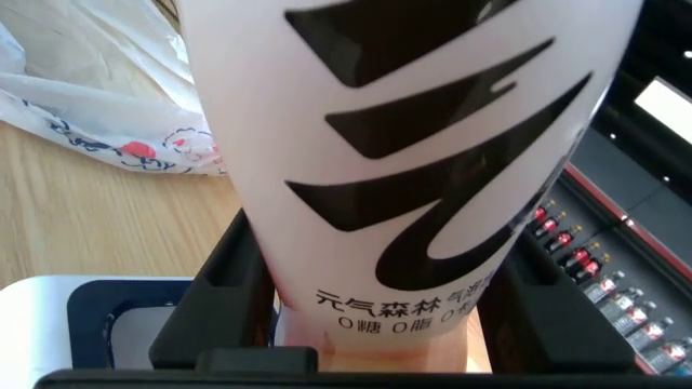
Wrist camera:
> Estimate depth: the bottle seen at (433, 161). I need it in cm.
Looks like 5.3 centimeters.
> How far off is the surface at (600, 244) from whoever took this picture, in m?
Approximately 1.961 meters.
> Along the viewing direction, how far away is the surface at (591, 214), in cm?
Roughly 210.1 centimeters from the viewpoint.
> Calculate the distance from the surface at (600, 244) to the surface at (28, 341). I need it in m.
Just about 2.388 meters.
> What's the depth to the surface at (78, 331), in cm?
About 10.9 centimeters from the camera.
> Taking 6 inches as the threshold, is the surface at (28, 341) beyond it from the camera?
Nope.
